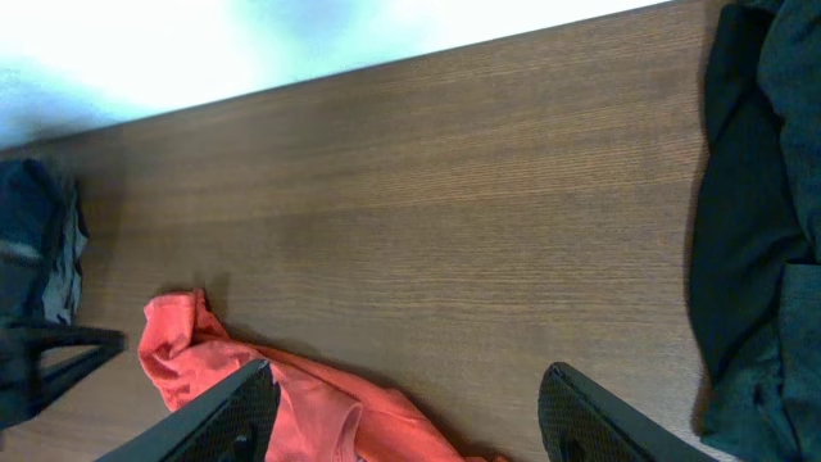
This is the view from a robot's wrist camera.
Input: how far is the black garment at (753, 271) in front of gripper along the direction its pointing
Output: 17.1 centimetres
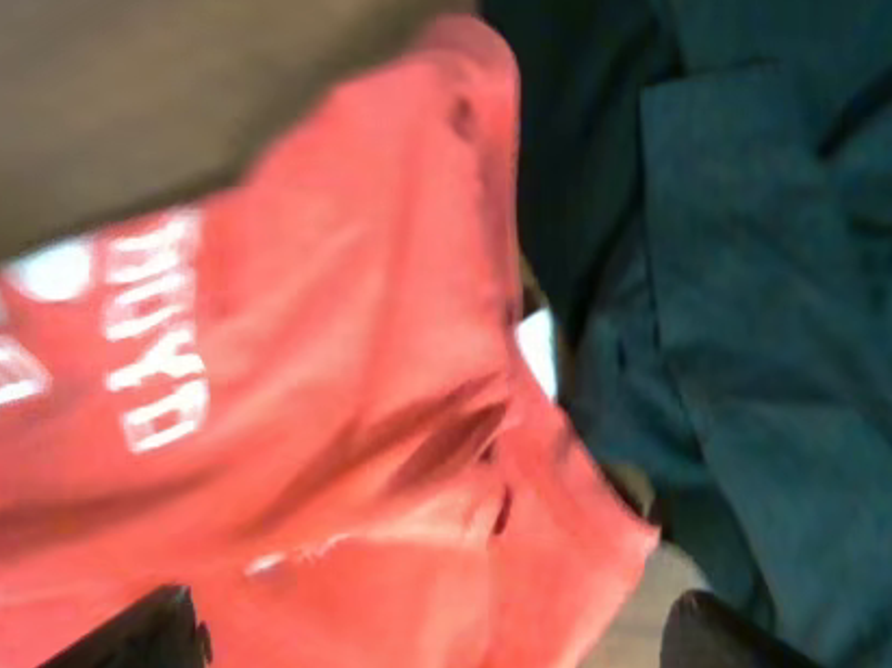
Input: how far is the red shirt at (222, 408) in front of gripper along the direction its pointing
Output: 17.3 centimetres
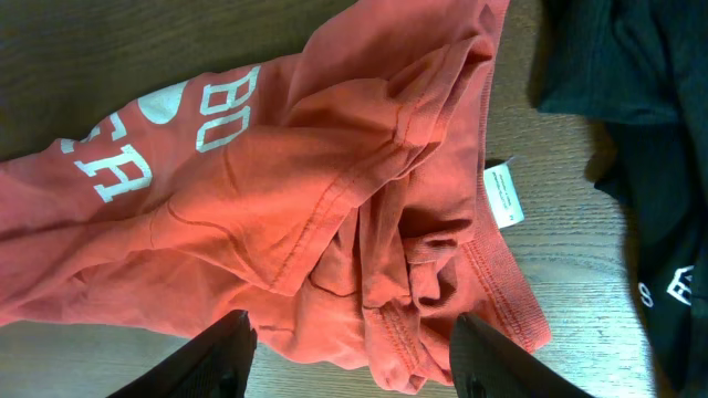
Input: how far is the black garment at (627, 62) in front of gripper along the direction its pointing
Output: 8.9 centimetres
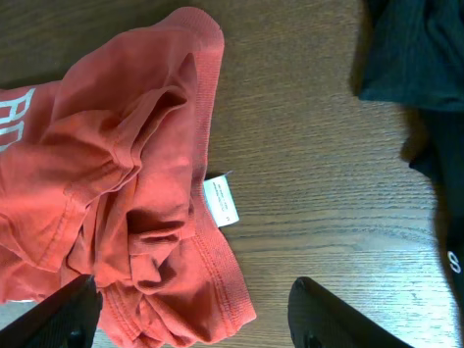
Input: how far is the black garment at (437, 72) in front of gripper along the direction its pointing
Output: 8.7 centimetres
